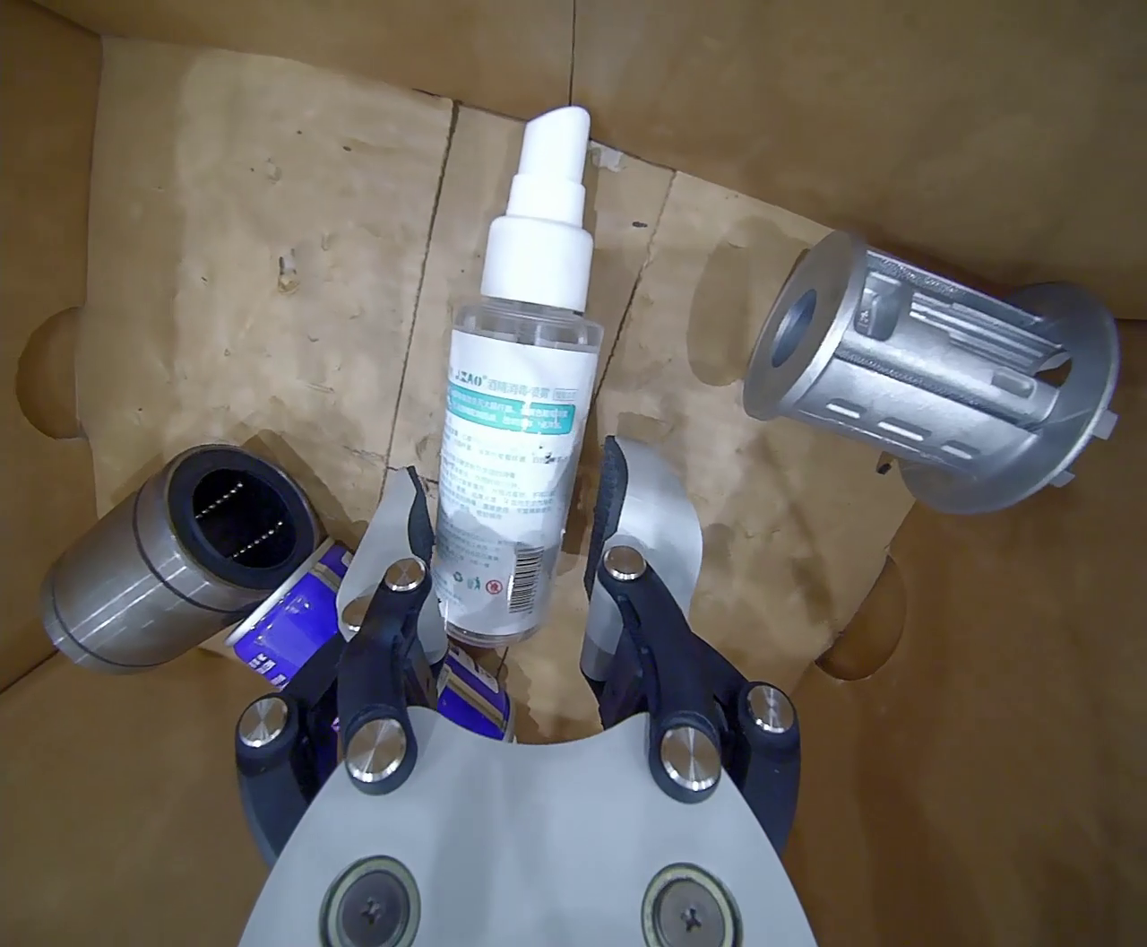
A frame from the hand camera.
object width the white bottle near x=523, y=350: 3.5 cm
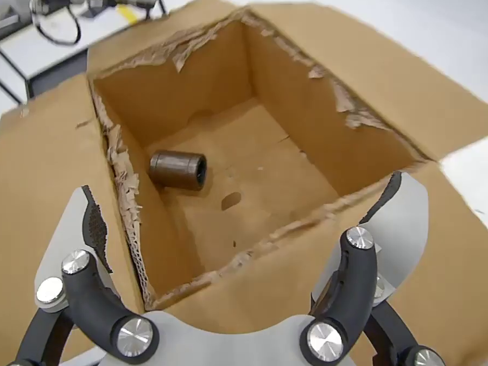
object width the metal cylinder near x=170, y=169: 5.0 cm
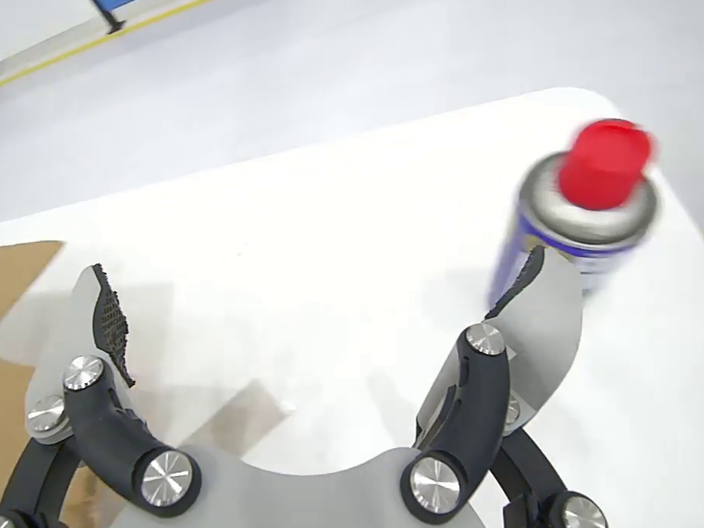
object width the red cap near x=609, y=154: 3.1 cm
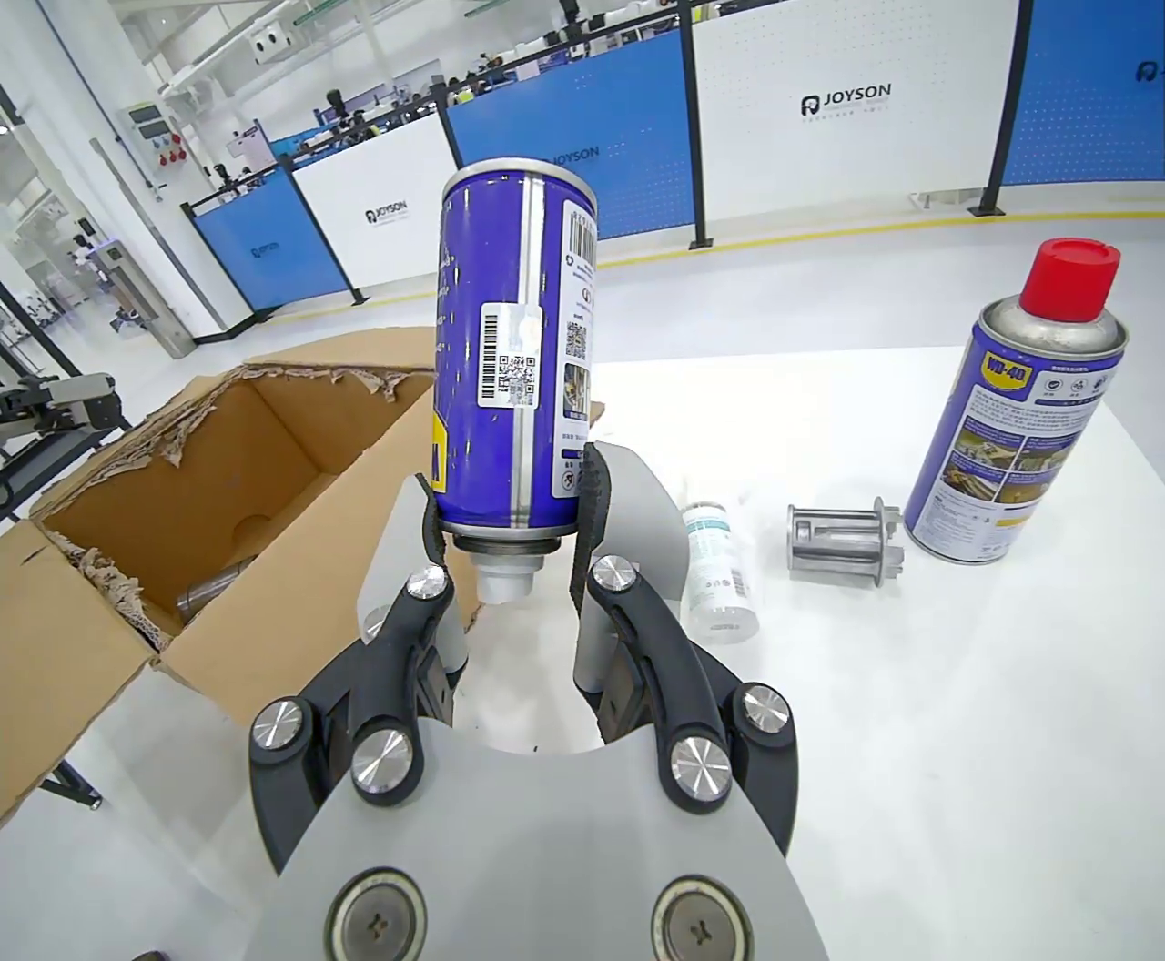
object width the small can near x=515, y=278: 4.0 cm
